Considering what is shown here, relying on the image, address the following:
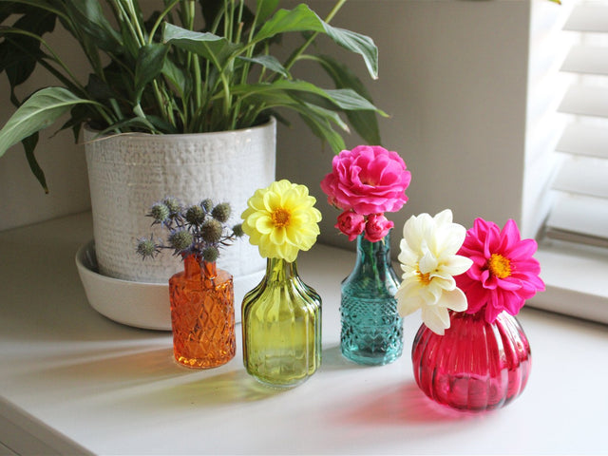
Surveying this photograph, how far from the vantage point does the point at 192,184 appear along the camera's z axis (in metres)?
0.74

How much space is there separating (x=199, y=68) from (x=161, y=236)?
182 mm

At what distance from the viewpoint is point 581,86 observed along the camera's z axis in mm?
942

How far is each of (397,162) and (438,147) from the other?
32cm

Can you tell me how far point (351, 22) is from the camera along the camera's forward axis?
0.99 m

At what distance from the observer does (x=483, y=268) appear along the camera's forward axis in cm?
61

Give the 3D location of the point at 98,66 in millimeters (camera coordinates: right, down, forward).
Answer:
(-224, -175, 774)

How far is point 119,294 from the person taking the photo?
0.78 m

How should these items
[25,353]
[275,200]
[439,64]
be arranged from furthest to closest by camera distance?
[439,64]
[25,353]
[275,200]

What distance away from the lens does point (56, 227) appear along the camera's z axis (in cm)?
117

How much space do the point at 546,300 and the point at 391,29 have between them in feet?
1.32

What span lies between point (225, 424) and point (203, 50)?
34 centimetres

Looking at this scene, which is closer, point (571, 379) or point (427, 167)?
point (571, 379)

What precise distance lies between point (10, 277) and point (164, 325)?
0.31 metres

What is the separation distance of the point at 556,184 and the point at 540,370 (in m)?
0.34

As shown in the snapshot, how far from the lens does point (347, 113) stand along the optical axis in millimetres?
883

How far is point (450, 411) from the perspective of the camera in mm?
644

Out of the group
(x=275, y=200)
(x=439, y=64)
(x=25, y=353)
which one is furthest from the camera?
(x=439, y=64)

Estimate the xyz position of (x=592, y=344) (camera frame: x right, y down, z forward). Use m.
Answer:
(0.31, 0.13, 0.77)

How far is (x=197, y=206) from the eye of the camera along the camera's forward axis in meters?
0.68

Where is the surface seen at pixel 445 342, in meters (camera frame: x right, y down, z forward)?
(0.12, 0.10, 0.63)

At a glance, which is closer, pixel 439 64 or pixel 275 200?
pixel 275 200
